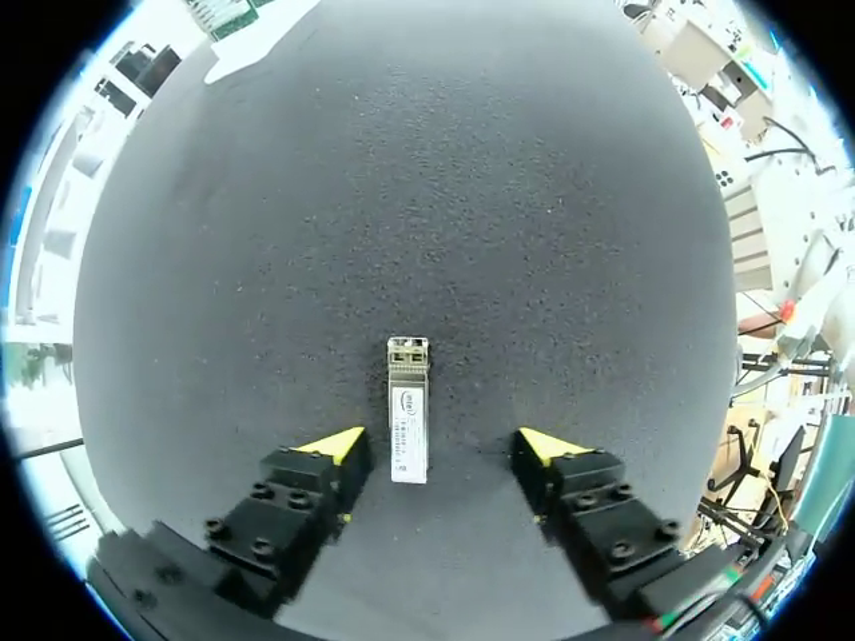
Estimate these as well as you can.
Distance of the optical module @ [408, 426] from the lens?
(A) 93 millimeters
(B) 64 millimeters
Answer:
(A) 93 millimeters
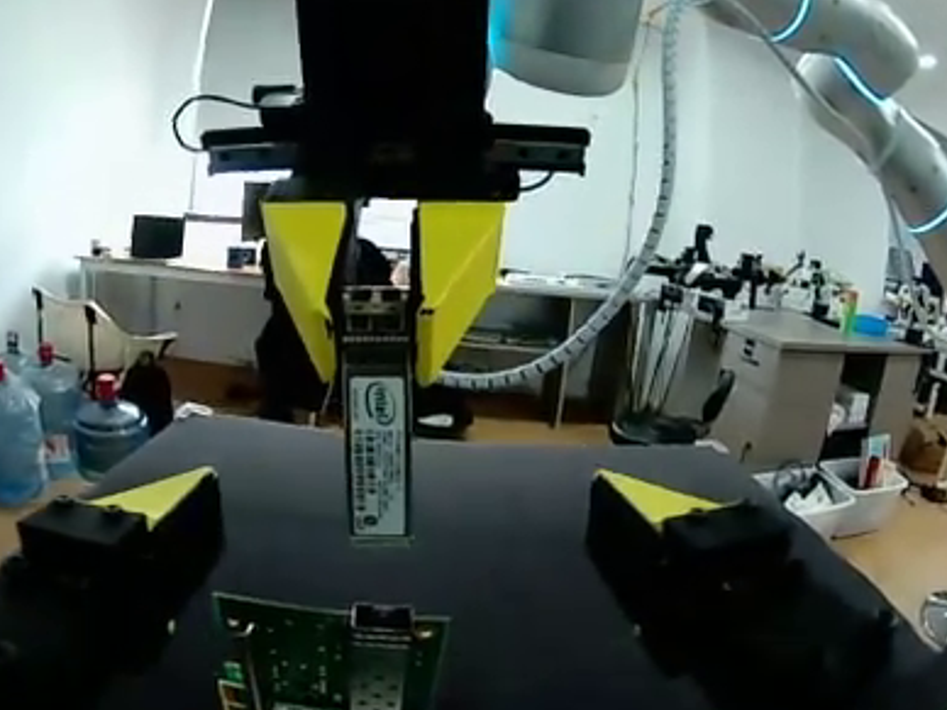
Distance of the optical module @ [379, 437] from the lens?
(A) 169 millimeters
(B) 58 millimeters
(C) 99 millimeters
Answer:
(C) 99 millimeters
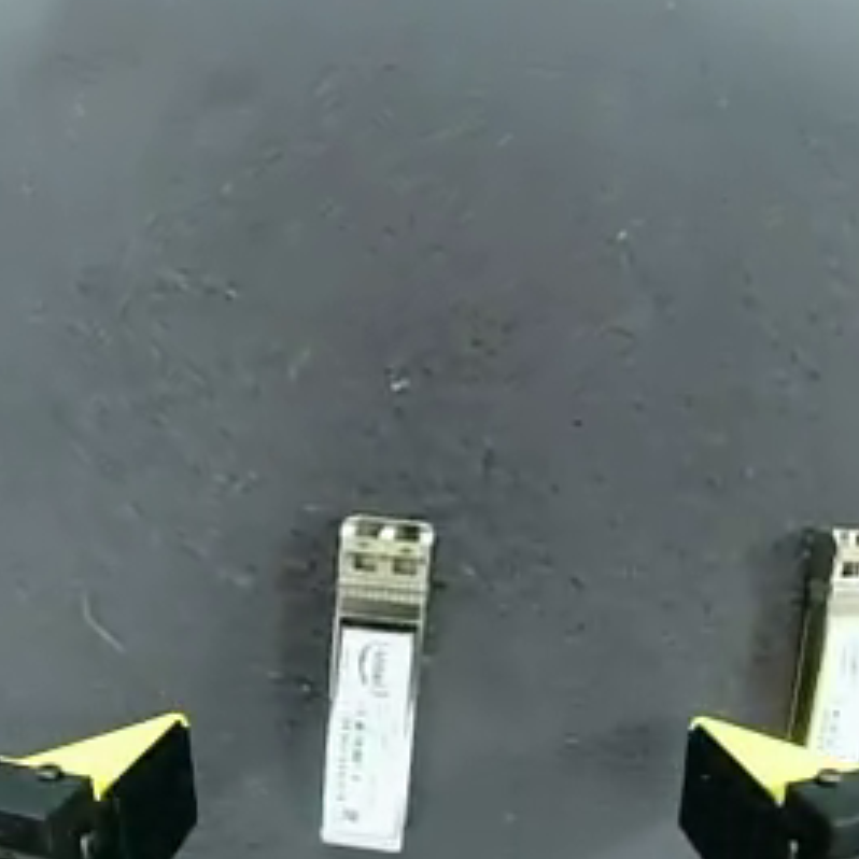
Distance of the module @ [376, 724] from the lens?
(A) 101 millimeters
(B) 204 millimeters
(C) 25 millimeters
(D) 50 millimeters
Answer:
(A) 101 millimeters
